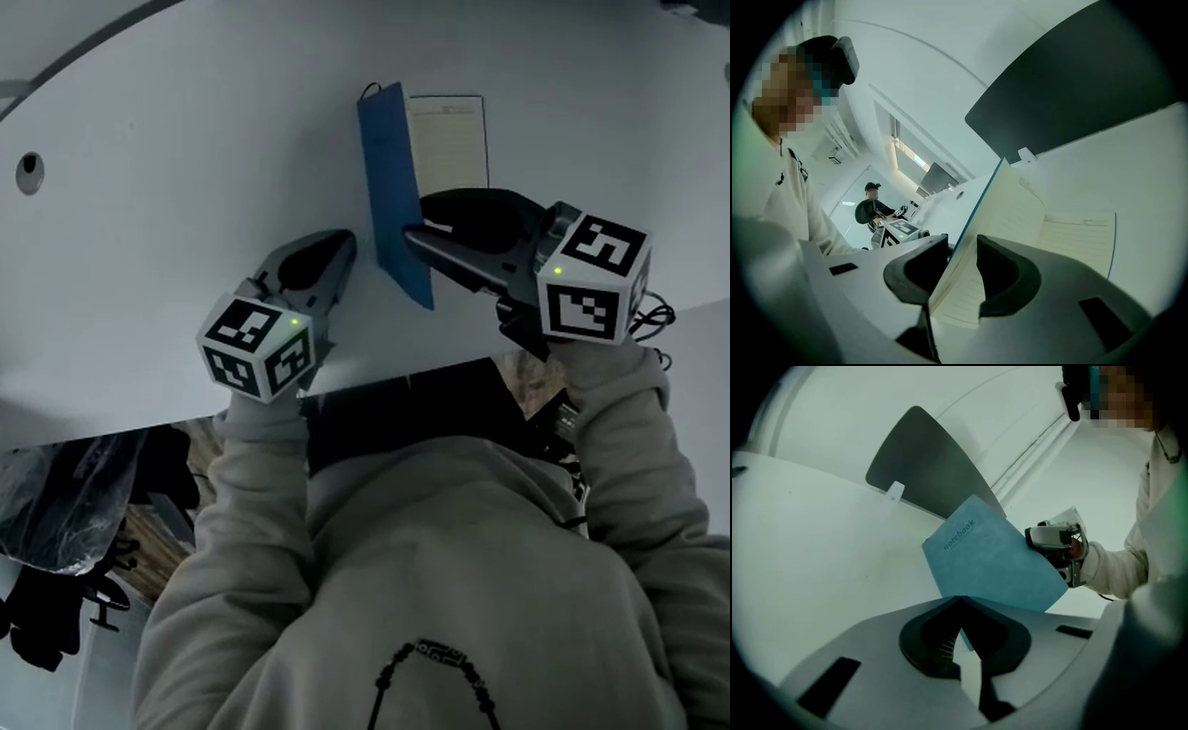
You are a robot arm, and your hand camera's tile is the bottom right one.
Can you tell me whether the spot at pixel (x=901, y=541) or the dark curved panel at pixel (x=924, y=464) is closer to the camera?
spot at pixel (x=901, y=541)
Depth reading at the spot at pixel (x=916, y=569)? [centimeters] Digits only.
18.4
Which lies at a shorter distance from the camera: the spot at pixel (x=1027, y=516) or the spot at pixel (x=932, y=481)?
spot at pixel (x=932, y=481)
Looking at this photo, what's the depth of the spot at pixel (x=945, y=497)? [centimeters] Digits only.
39.5
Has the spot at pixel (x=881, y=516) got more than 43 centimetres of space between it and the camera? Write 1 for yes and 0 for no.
0
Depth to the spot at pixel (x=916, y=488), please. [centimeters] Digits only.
30.7
